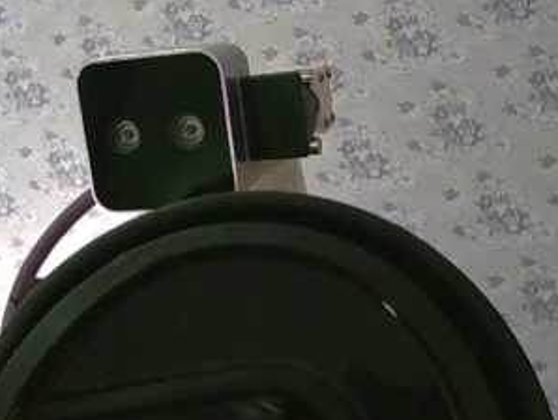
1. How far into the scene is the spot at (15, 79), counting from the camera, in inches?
about 27.4 inches
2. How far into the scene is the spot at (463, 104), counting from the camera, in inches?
about 24.6 inches
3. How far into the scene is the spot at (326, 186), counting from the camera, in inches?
about 26.1 inches
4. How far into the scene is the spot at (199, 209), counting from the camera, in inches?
about 4.4 inches
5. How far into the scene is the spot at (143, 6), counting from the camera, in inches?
about 25.9 inches
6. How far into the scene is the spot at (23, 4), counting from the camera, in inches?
about 26.8 inches
